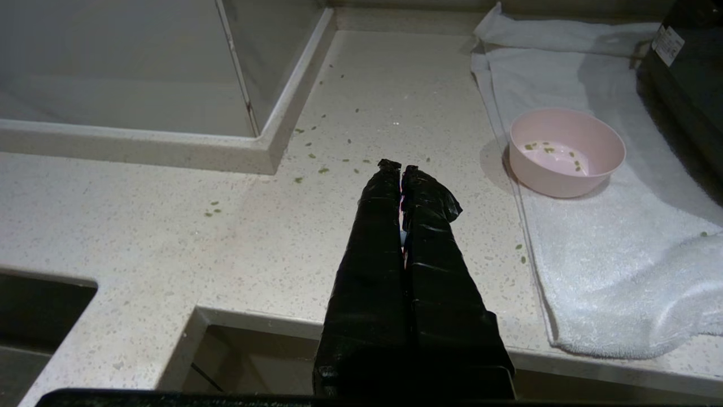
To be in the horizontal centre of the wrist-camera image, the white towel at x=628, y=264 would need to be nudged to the left.
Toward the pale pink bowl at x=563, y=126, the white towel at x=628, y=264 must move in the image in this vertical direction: up.
